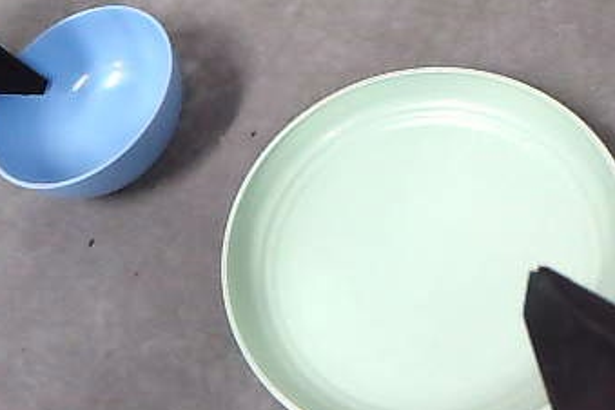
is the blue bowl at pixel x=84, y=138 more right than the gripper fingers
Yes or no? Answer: No
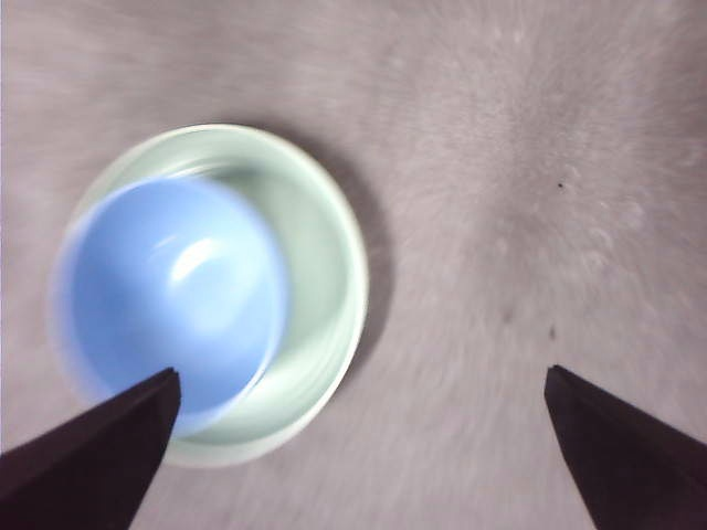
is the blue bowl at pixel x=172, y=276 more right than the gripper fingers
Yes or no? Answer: No
